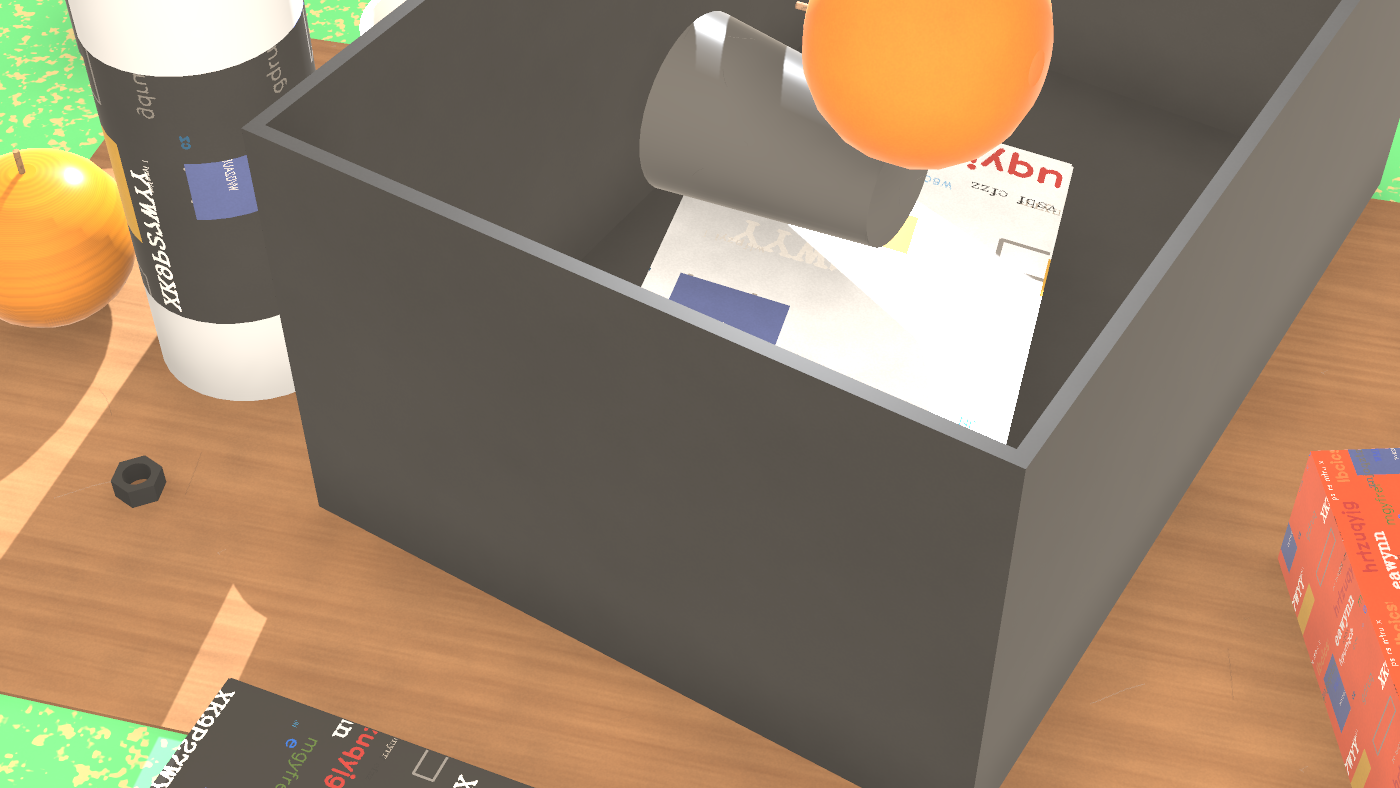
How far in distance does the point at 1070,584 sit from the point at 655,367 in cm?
14.8

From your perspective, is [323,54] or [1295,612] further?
[323,54]

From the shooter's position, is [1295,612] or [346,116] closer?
[346,116]

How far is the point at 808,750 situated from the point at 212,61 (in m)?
0.294

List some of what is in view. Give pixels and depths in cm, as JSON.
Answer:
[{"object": "cup", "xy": [763, 139], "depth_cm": 69.9}]

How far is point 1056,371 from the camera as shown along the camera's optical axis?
2.524 ft

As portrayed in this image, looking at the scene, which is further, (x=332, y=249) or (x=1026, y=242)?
(x=1026, y=242)

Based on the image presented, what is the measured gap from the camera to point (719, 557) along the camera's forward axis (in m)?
0.606

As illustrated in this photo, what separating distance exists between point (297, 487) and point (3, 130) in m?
0.266

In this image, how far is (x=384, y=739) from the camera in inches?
24.94

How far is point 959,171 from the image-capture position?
0.788m

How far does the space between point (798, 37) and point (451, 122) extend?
26.4 centimetres

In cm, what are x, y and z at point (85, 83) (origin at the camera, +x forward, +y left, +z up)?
(90.9, 27.6, 14.0)

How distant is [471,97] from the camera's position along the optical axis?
2.294 ft

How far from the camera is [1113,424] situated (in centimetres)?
57.7

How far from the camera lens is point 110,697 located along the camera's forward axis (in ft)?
2.189

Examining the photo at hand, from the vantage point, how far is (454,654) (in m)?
0.679

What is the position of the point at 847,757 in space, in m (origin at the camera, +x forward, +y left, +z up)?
(0.635, -0.046, -0.114)
